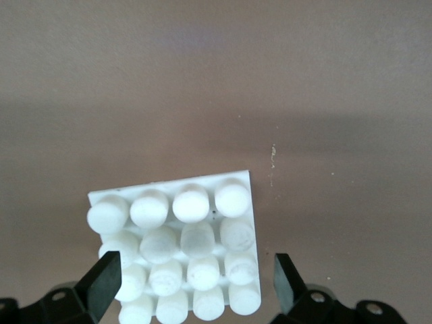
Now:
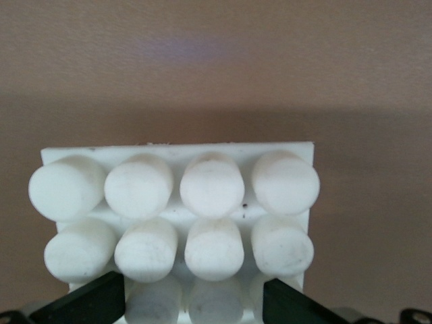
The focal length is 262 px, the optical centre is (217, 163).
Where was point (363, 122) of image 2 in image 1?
[64, 137]
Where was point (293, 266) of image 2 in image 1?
moved
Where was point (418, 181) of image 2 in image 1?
[114, 175]
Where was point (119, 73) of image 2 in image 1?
out of view
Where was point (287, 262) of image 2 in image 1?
moved
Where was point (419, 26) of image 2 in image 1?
[82, 77]
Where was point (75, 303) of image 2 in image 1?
on the gripper
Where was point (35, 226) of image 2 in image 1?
out of view
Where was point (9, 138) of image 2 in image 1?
out of view
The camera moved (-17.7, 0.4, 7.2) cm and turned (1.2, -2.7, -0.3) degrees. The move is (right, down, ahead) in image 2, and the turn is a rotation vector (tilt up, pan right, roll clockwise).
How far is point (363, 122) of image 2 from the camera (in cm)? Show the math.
In image 1: (64, 137)
Lens distortion: small
With the camera's turn undone = (64, 137) rotated by (-1.2, 2.7, 0.3) degrees = (81, 142)
Parallax in x = 81 − 363 = -282 px
Pixels from centre = 81 − 217 = -136 px
Depth = (focal length × move right − pixels from centre × move ahead) ÷ parallax = (262 × (-17.7) − (-136) × 7.2) ÷ (-282) = (-4637.4 − (-979.2)) ÷ (-282) = -3658.2 ÷ (-282) = 13.0 cm
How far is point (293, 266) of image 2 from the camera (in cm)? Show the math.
In image 1: it moved, so can't triangulate
Depth by eye ≈ 10.8 cm
